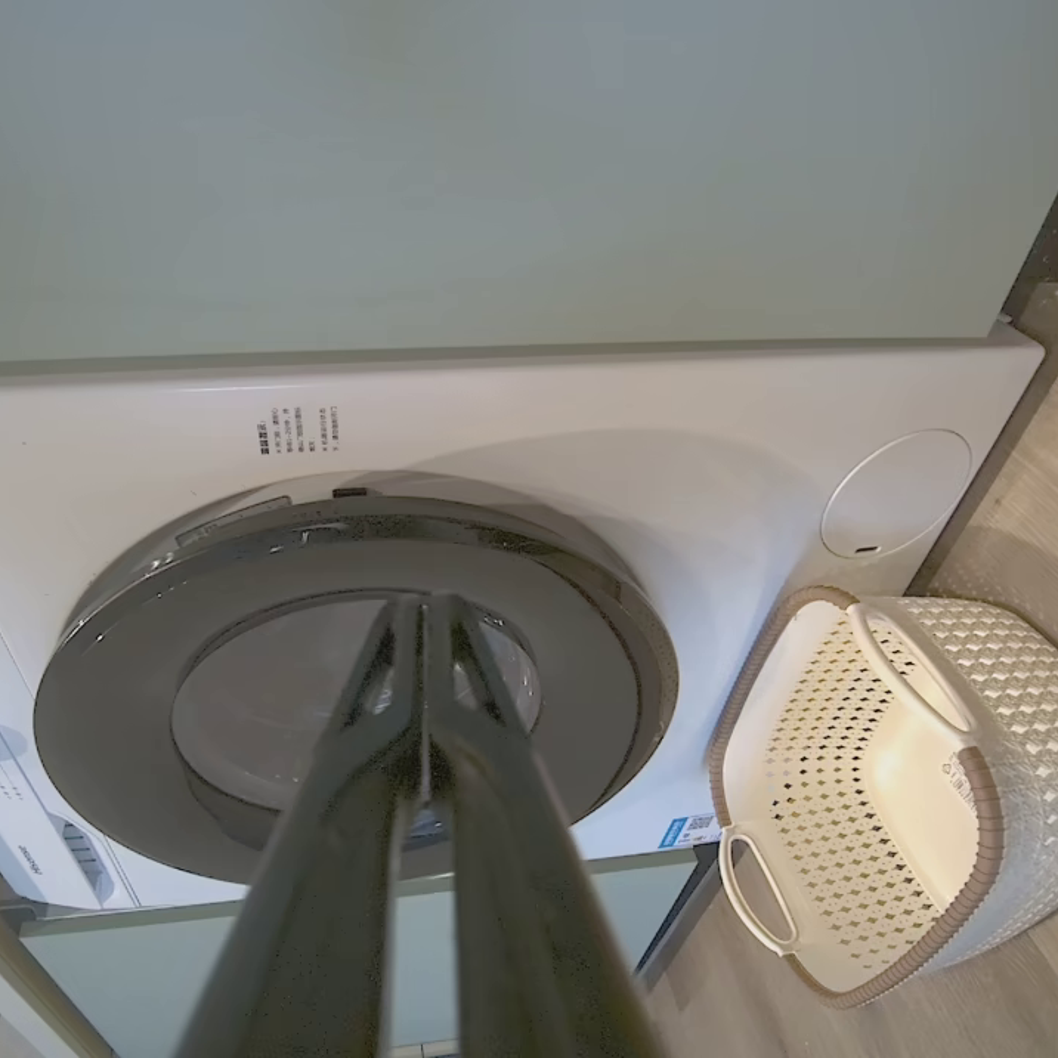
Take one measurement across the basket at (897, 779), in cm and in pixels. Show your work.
Physical size ~ 31.1 cm
Edges: (748, 930), (1040, 637)
Size in pixels = sqrt((1040 - 748)**2 + (930 - 637)**2) = 414 px
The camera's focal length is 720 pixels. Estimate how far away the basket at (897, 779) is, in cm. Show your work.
Depth = focal length * physical size / size in pixels = 720 * 31.1 / 414 = 54.1 cm
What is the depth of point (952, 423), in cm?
46.6
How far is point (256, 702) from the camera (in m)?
0.558
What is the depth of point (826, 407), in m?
0.440
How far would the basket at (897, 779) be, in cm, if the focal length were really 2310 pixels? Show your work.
Depth = focal length * physical size / size in pixels = 2310 * 31.1 / 414 = 173.5 cm
